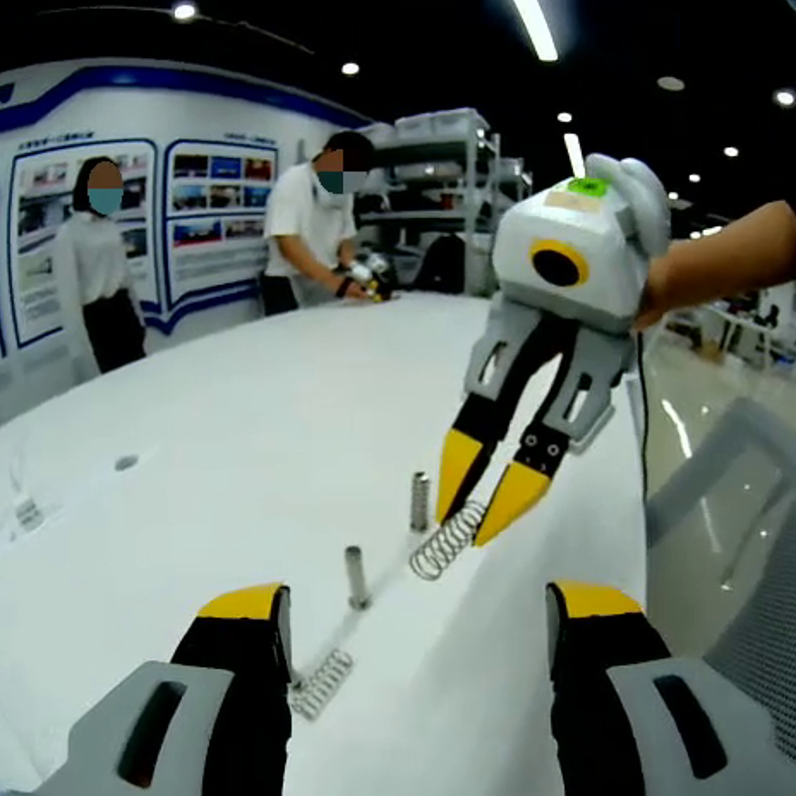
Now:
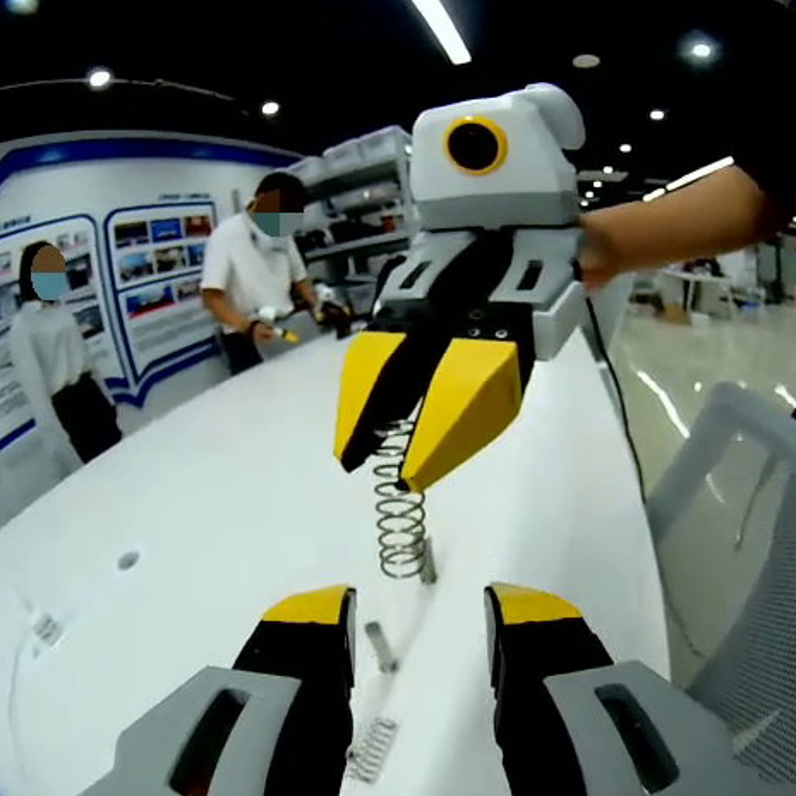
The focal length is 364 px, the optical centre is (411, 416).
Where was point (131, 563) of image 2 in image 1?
[128, 465]
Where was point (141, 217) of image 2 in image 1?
[203, 151]
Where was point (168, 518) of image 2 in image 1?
[176, 431]
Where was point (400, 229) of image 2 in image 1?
[458, 209]
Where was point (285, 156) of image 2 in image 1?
[356, 118]
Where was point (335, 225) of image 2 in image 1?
[394, 193]
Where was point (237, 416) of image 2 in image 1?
[263, 352]
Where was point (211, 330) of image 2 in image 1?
[253, 272]
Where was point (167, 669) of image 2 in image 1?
[138, 569]
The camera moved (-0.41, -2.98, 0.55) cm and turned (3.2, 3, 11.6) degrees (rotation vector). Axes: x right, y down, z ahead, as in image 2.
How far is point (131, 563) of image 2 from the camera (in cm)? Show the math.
In image 1: (128, 465)
Lens distortion: too large to triangulate
Depth by eye ≈ 34.6 cm
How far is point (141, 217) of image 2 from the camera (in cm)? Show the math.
In image 1: (203, 151)
Lens distortion: too large to triangulate
Depth by eye ≈ 156.0 cm
